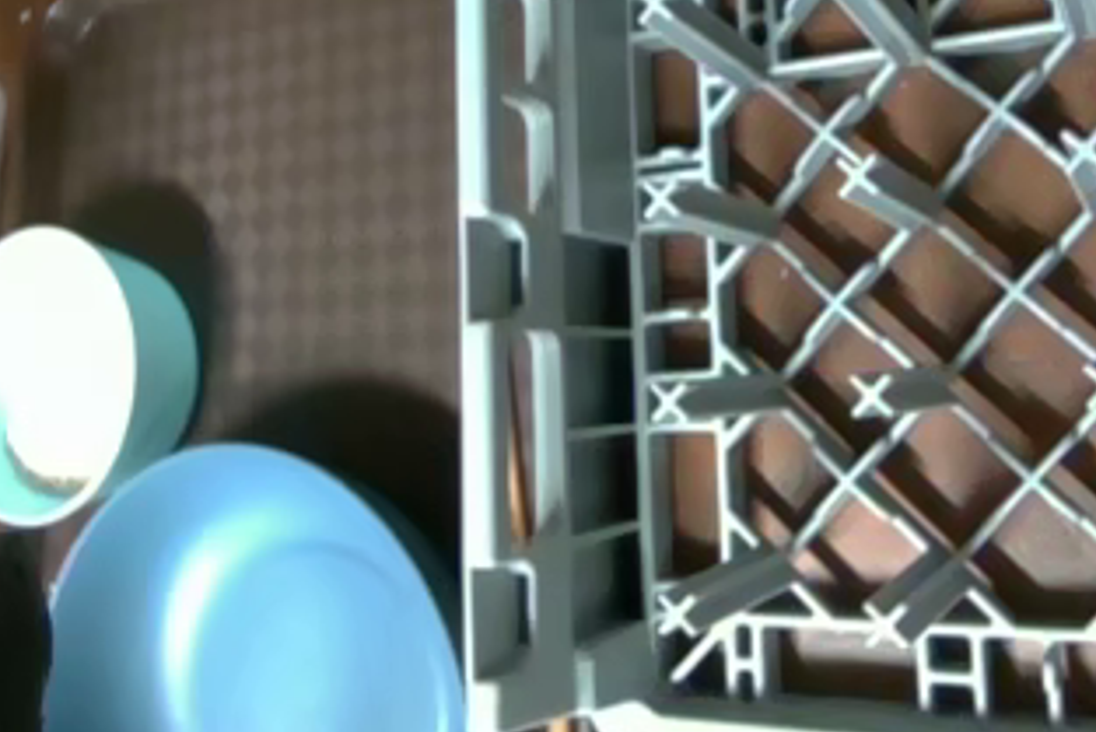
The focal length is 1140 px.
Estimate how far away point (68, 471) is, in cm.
48.3
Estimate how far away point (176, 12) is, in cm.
51.8
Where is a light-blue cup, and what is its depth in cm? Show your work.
Position in the image: (71, 351)
Edges: (68, 232), (68, 513)
Size in pixels = 513 − 232 = 281 px
True size ≈ 11.6 cm
Distance = focal length × true size ÷ size in pixels = 1140 × 11.6 ÷ 281 = 47.1 cm
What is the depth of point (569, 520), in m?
0.339
